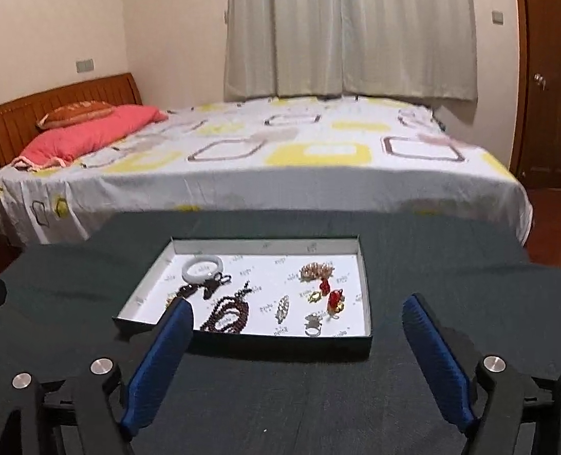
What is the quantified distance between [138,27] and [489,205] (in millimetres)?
2574

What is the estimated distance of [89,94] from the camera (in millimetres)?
1720

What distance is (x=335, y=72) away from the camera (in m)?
1.78

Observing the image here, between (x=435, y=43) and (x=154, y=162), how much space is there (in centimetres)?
174.4

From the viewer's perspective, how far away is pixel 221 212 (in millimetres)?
733

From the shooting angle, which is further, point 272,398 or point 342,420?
point 272,398

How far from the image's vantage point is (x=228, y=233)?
0.63 meters

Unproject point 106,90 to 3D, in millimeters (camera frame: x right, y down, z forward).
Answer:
(-1281, -976, 1875)

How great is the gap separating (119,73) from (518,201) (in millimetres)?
2609

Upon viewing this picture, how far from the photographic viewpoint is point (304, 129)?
107.6 centimetres

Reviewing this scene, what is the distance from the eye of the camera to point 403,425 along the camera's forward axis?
0.798 feet

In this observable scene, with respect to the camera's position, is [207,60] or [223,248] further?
[207,60]

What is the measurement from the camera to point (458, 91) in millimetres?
1637

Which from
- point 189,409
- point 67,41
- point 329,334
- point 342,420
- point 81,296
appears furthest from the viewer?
point 67,41

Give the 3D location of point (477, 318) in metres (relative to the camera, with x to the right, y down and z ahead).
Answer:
(0.256, 0.122, 0.343)

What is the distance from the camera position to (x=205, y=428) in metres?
0.26

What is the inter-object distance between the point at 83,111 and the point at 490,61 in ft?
8.13

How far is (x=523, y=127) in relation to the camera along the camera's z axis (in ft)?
5.38

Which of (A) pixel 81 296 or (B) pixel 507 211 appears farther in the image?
(B) pixel 507 211

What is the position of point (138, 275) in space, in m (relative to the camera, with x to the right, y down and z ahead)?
(-0.245, 0.084, 0.503)

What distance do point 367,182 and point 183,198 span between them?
0.46m

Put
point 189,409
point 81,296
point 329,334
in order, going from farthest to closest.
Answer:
point 81,296
point 329,334
point 189,409

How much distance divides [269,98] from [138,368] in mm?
2088
